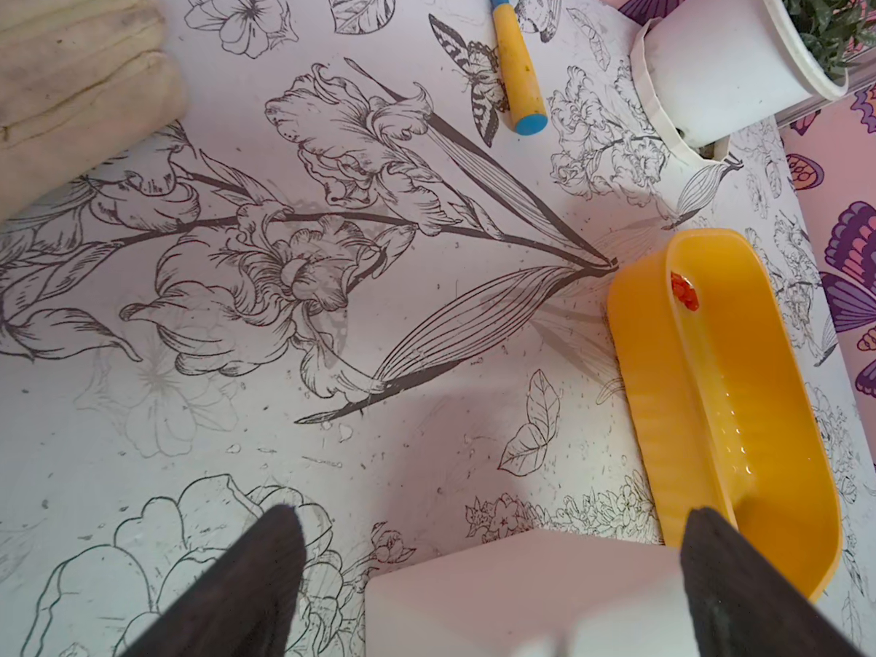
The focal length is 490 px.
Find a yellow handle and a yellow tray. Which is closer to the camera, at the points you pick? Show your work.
Yellow handle: pixel (517, 70), depth ≈ 36.6 cm
Yellow tray: pixel (697, 427), depth ≈ 31.0 cm
Depths: 31.0 < 36.6
Closer: yellow tray
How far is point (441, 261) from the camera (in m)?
0.297
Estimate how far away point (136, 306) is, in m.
0.198
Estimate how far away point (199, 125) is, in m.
0.233
